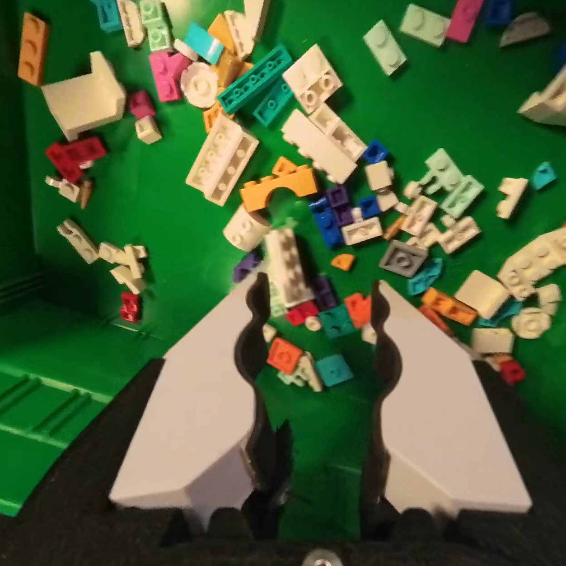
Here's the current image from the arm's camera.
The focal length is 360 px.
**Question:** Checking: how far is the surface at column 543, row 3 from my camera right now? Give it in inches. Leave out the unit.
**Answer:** 5.0

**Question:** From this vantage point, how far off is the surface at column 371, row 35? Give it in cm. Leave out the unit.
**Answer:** 14.2

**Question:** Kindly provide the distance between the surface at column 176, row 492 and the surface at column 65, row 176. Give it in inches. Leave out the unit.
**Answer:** 6.6

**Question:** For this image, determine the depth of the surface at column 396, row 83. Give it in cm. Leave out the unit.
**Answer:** 14.7

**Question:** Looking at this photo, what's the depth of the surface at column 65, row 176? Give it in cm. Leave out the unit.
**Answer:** 18.5

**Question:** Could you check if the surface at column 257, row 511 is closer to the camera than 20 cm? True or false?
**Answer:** True

